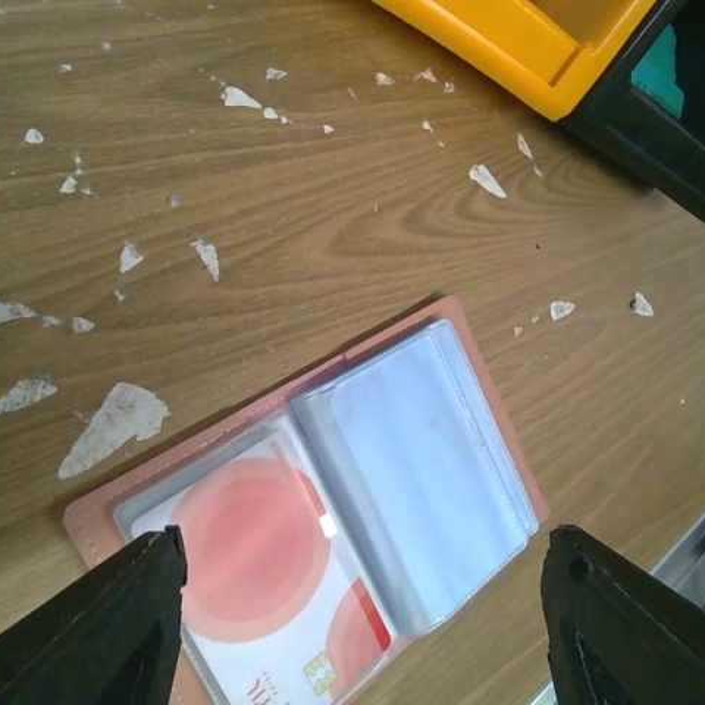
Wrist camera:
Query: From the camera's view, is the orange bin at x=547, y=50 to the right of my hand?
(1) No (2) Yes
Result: (2) Yes
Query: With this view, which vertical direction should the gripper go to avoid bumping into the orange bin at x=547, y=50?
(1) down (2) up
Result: (1) down
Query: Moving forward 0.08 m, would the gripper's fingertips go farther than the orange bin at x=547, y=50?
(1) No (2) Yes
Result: (1) No
